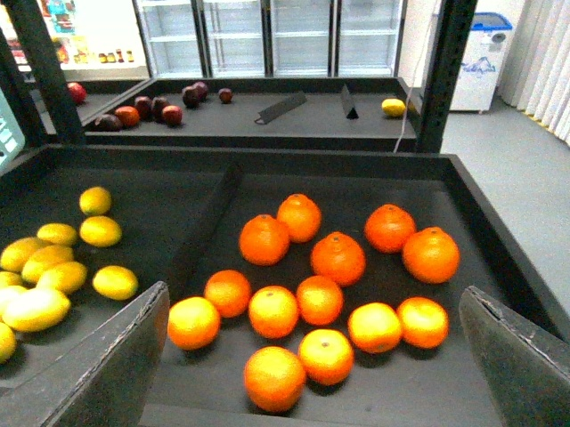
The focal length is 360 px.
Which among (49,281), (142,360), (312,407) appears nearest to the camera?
(142,360)

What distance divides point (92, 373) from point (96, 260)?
2.362 ft

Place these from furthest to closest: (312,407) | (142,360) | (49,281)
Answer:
1. (49,281)
2. (312,407)
3. (142,360)

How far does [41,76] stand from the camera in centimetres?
99.9

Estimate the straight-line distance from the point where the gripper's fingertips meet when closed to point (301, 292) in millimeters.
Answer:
477

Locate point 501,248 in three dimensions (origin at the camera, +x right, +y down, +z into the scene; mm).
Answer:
(390, 56, 633)

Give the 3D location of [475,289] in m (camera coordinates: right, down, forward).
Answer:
(0.051, 0.019, 0.095)

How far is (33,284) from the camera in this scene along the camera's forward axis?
2.119 feet

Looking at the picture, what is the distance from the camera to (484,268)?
658 millimetres

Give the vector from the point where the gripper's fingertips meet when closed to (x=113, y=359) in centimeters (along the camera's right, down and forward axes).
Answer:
(-4.3, 0.7, -2.8)

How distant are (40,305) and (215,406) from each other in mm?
328

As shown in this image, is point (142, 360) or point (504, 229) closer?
point (142, 360)

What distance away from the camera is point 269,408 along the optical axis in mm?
421

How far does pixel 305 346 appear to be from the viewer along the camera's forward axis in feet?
1.57

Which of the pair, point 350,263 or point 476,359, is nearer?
point 476,359

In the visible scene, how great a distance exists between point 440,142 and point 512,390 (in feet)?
3.20

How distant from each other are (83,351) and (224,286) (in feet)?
1.67

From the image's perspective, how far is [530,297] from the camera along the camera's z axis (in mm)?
535

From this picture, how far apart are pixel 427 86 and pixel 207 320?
78.1 centimetres

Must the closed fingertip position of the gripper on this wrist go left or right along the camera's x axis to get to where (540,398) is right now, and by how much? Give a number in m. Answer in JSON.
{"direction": "right", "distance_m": 0.045}

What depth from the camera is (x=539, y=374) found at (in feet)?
0.24

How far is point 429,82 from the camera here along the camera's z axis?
0.88 meters

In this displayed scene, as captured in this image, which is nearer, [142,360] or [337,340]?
[142,360]

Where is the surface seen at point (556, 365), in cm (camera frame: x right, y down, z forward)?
(5.3, 2.9, 6.9)

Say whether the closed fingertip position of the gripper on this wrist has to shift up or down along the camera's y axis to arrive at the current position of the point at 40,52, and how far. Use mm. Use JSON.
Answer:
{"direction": "up", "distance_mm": 480}

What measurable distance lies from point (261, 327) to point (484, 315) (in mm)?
462

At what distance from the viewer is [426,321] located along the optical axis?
502 mm
